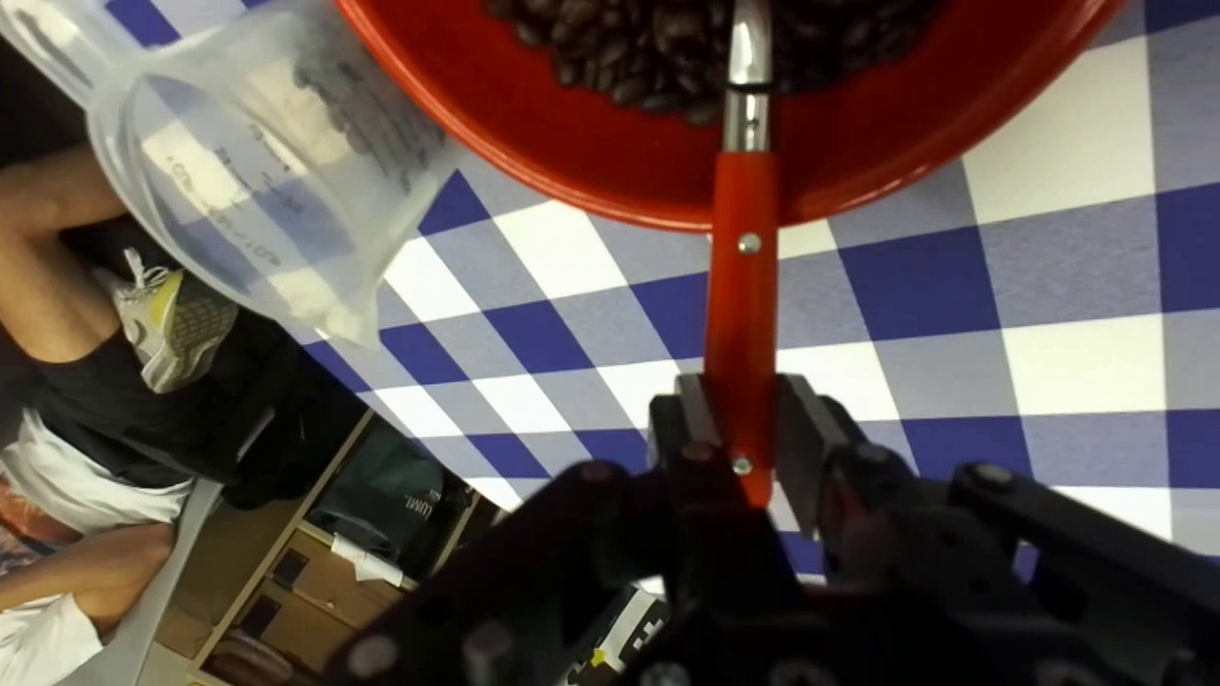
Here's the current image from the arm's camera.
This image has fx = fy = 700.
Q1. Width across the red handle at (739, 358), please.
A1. 1.5 centimeters

